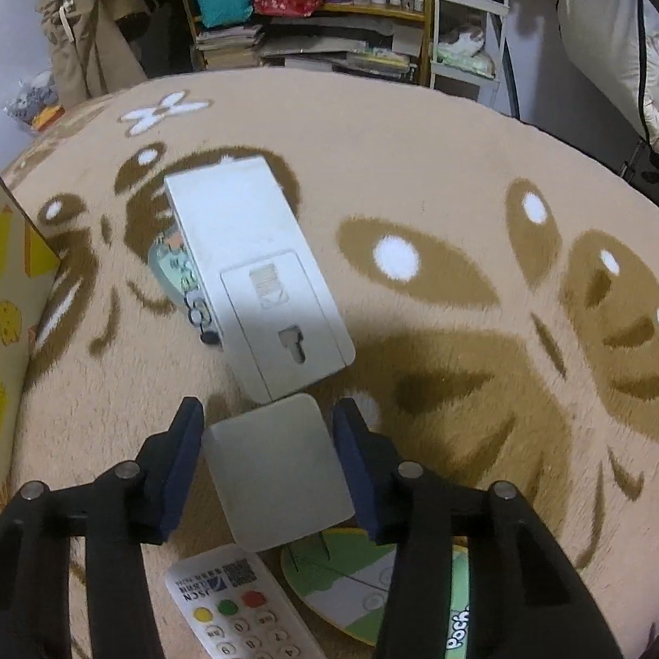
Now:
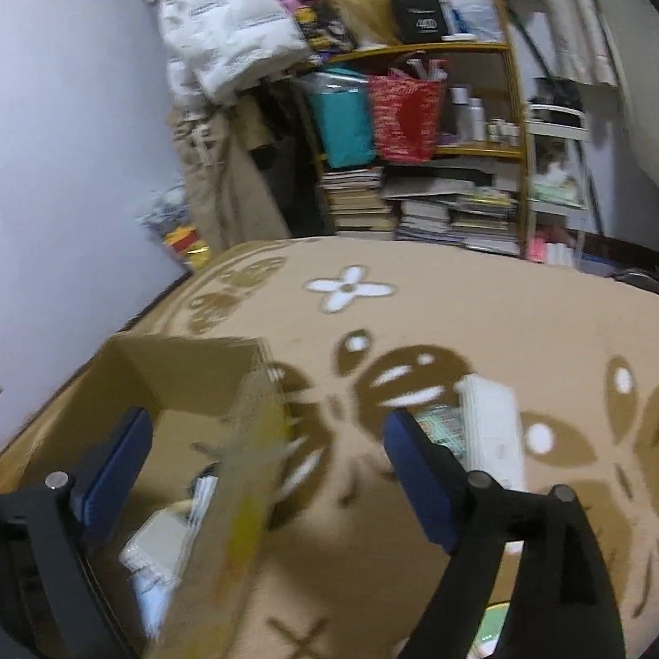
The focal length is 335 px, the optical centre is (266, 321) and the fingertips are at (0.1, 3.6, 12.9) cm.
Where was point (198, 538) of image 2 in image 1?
out of view
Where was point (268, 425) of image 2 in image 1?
[1, 251]
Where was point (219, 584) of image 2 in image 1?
out of view
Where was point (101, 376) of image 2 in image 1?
out of view
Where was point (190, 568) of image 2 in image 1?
out of view
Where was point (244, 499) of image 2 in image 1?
out of view
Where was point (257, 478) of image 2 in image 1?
out of view
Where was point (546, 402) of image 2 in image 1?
[406, 212]
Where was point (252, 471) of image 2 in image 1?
out of view
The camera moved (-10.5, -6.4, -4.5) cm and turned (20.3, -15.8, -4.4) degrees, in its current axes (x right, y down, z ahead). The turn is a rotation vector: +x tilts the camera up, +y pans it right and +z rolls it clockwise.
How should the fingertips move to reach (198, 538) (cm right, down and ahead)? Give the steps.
Same point in image 1: out of view, so can't triangulate
Depth by eye ~ 12.6 cm
Right of the camera ~ -3.1 cm
Down from the camera ~ 9.8 cm
From the fingertips = (right, down, depth) - fingertips = (-3.1, 9.8, 12.6) - (0.1, 3.6, 12.9) = (-3.2, 6.2, -0.3) cm
Between the fingers? no
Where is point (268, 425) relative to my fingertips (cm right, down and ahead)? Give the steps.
Same point in image 1: (1, 251)
Lens distortion: too large to triangulate
Depth by eye ~ 22.0 cm
Right of the camera ~ 0.1 cm
Down from the camera ~ 7.1 cm
From the fingertips = (right, down, depth) - fingertips = (0.1, 7.1, 22.0) - (0.1, 3.6, 12.9) = (0.0, 3.5, 9.1) cm
Between the fingers? no
